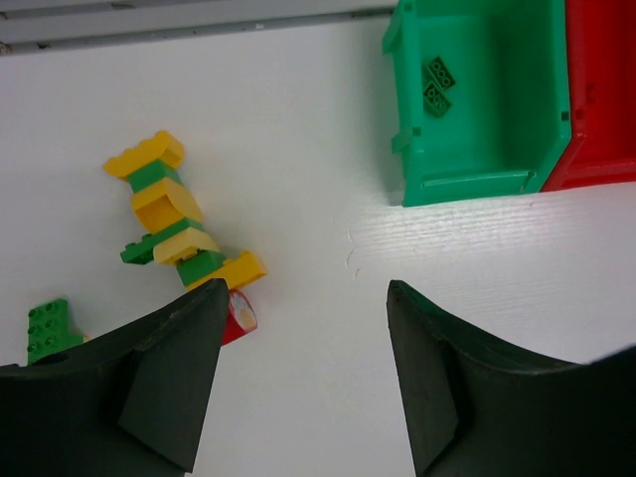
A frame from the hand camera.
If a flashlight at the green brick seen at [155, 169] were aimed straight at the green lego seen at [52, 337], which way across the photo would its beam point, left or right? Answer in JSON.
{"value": "left"}
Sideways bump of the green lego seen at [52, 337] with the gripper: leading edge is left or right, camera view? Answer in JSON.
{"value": "left"}
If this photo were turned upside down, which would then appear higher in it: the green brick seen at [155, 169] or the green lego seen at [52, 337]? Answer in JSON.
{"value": "the green lego"}
